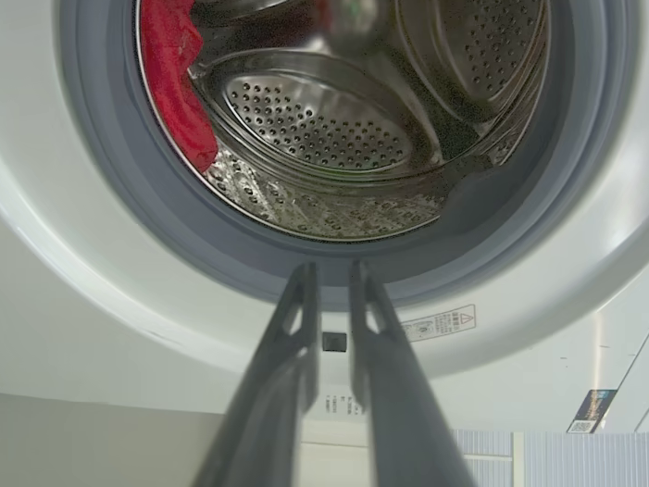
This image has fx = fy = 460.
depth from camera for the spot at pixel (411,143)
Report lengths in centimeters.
Approximately 70.4 centimeters.

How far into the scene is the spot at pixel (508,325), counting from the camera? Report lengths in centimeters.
It's roughly 36.8 centimeters from the lens.

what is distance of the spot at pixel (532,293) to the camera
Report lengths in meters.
Estimated at 0.349 meters.

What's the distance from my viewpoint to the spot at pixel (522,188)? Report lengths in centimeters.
Close to 31.3 centimeters.

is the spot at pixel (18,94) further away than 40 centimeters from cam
no

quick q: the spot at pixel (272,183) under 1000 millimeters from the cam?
yes

